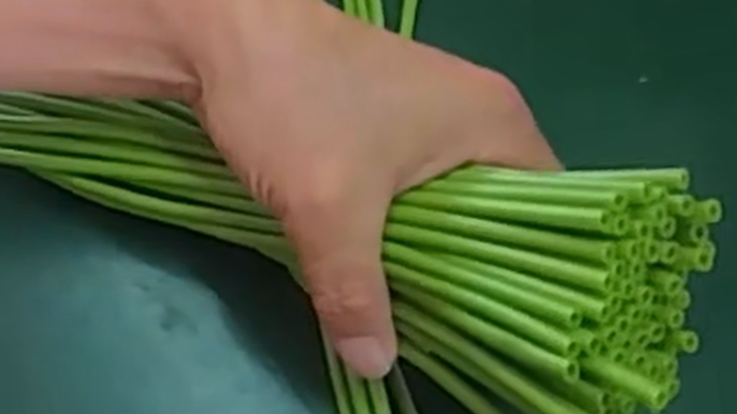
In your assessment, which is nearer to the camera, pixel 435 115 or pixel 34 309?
pixel 435 115

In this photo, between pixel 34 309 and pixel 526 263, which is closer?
pixel 526 263

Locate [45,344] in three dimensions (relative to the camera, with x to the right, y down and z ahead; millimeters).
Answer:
(-111, 48, 373)

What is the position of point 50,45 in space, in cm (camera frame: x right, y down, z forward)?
(-10.1, -5.1, 34.1)

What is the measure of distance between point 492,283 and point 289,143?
68 millimetres

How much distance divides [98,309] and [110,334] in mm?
10

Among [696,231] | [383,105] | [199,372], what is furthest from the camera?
[199,372]

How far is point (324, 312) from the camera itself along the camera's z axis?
0.330m

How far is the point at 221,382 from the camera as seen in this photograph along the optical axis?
0.371 m

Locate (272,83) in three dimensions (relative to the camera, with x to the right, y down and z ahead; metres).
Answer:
(-0.027, -0.035, 0.313)

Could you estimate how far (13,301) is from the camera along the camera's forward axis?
38.0 cm

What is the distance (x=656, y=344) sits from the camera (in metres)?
0.296

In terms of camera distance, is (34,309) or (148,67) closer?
(148,67)

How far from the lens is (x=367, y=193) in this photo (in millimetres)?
321

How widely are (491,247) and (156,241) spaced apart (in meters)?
0.138

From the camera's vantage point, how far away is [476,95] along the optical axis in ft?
1.065

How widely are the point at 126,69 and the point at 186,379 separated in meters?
0.107

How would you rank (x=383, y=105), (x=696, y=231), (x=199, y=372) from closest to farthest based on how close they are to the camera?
(x=696, y=231), (x=383, y=105), (x=199, y=372)

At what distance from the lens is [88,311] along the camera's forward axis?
0.379m

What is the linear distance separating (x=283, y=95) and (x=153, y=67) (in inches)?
2.01

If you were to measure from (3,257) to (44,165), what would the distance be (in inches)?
1.44

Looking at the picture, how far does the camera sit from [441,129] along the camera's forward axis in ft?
1.052

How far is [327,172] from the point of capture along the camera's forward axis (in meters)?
0.317
